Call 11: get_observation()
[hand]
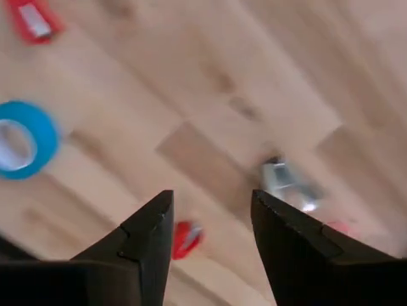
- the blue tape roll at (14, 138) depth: 23 centimeters
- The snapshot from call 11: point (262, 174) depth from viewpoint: 27 centimeters
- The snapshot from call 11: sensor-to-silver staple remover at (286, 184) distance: 26 centimeters
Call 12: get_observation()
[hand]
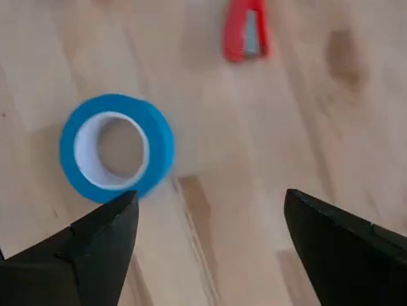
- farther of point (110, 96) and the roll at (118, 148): the roll at (118, 148)
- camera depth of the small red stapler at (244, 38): 15 centimeters
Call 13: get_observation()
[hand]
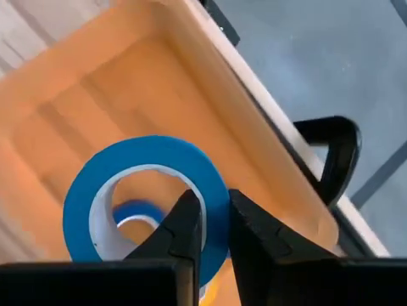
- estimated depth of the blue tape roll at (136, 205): 24 centimeters
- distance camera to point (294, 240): 7 centimeters
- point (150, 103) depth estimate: 26 centimeters
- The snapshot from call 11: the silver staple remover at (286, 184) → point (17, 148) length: 25 centimeters
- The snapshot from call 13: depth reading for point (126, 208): 23 centimeters
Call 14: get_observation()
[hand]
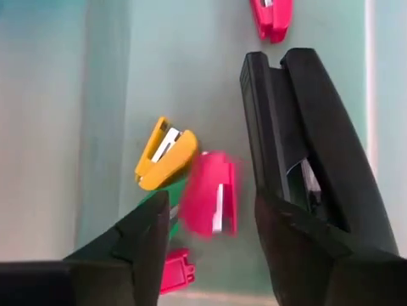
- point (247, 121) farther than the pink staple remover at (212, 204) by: 2 centimeters
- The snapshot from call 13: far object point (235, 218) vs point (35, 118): point (35, 118)
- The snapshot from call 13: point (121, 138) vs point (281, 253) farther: point (121, 138)
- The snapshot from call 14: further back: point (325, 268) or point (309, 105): point (309, 105)
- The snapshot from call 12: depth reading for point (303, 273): 18 centimeters
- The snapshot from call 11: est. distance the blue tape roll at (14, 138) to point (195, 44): 18 centimeters
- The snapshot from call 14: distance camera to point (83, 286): 4 centimeters
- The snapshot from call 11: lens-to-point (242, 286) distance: 33 centimeters
